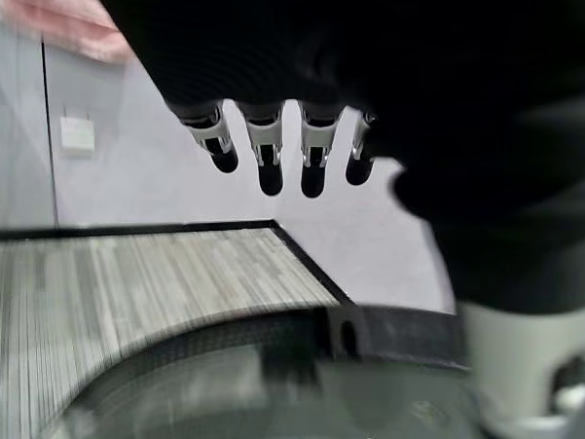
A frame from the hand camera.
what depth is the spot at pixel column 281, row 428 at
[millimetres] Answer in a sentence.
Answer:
The depth of the spot at pixel column 281, row 428 is 133 mm.
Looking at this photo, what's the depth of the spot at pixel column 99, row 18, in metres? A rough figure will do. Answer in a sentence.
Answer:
From the lens, the spot at pixel column 99, row 18 is about 0.64 m away.
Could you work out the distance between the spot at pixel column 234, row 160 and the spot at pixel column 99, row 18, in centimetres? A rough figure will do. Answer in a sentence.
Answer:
The spot at pixel column 234, row 160 and the spot at pixel column 99, row 18 sit about 70 cm from each other.
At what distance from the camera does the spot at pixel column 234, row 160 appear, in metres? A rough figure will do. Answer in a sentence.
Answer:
In this image, the depth of the spot at pixel column 234, row 160 is roughly 0.18 m.
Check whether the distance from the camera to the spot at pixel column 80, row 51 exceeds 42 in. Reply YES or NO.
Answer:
NO
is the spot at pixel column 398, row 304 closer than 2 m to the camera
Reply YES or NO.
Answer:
YES
